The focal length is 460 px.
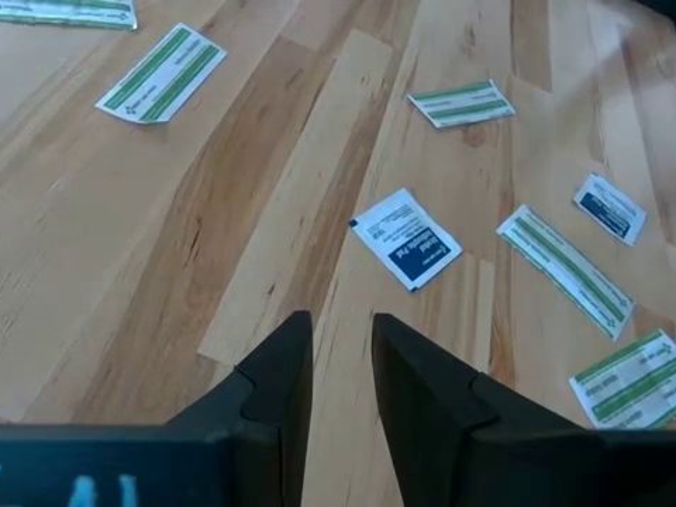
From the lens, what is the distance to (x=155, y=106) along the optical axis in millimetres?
243

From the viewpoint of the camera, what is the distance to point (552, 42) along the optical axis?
45.3 cm

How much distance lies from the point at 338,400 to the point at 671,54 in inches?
23.11

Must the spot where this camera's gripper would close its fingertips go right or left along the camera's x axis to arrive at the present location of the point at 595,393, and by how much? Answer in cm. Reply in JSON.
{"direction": "right", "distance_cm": 12.9}

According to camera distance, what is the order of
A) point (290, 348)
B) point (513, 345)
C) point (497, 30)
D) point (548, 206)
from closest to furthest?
1. point (290, 348)
2. point (513, 345)
3. point (548, 206)
4. point (497, 30)

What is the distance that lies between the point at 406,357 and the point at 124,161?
191 mm

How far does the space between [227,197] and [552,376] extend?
0.621 feet

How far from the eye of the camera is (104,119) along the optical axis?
0.746ft

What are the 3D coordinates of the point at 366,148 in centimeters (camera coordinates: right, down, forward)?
(1.7, -6.4, 28.2)

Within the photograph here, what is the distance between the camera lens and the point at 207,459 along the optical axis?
34mm

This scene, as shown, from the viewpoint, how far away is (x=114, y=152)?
8.60 inches

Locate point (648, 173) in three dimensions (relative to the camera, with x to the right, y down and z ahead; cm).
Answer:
(24.8, -6.4, 38.0)

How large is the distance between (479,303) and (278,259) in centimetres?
11.0

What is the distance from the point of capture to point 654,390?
0.257 metres

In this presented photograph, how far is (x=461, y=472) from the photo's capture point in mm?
62

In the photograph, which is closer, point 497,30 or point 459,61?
point 459,61

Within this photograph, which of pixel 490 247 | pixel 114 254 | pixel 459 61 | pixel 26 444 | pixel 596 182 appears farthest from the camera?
pixel 459 61

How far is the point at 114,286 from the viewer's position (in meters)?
0.185

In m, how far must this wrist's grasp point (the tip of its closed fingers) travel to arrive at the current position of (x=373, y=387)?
0.100

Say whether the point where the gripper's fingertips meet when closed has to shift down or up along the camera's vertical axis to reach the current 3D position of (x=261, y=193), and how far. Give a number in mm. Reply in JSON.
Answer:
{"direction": "up", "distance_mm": 51}

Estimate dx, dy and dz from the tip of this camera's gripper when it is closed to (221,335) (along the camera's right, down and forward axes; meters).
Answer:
(-0.052, 0.015, 0.080)

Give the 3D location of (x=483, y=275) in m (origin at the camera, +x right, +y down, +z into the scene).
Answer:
(0.081, 0.012, 0.260)

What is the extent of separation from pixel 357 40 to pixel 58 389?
0.302 meters

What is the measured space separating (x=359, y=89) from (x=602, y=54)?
31.5cm

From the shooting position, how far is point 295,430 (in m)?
0.064

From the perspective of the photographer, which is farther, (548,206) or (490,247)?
(548,206)
